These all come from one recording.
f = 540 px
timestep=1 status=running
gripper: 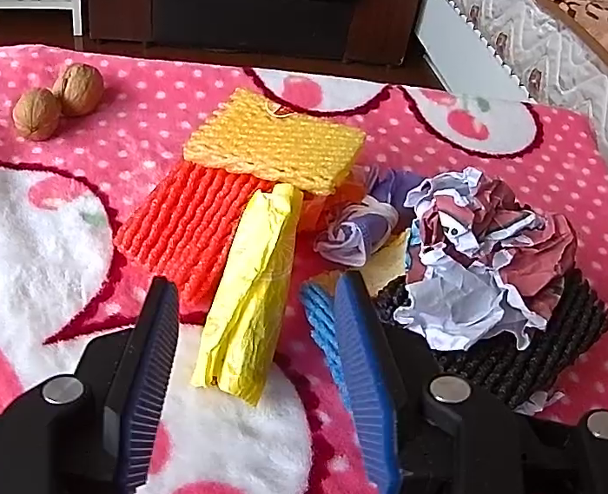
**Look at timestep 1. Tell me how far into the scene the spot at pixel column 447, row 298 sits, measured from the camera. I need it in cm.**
19.9

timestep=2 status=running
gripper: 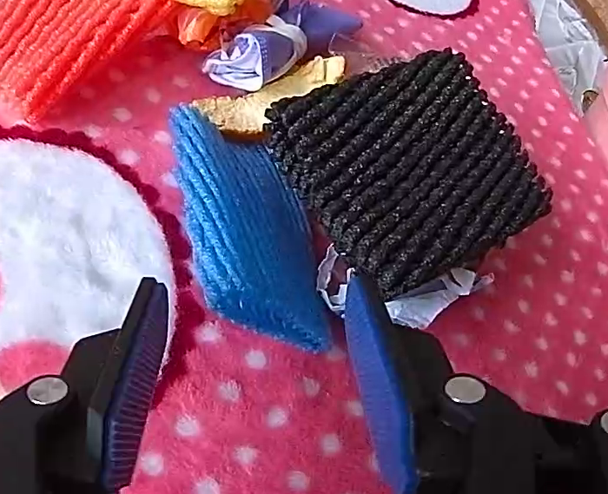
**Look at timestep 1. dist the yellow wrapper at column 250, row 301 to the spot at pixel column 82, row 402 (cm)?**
14.2

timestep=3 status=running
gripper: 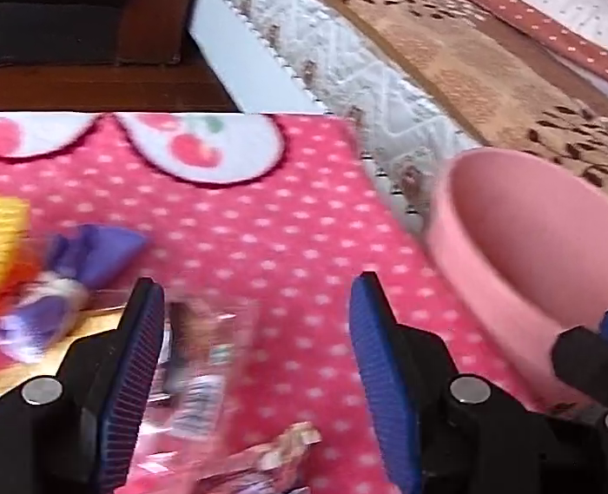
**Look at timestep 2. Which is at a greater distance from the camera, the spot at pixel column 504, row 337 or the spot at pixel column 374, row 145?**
spot at pixel column 504, row 337

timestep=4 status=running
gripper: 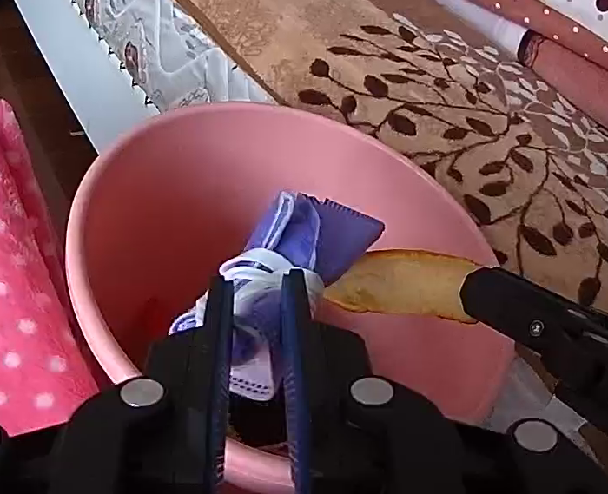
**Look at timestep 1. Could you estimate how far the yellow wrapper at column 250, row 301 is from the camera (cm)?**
21.7

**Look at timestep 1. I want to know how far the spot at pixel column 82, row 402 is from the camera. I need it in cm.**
7.6

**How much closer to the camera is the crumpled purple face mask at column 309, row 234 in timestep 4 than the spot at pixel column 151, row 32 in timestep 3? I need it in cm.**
112.9

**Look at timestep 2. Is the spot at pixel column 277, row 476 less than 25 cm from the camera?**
yep

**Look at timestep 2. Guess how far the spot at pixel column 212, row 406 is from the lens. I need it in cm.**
15.6

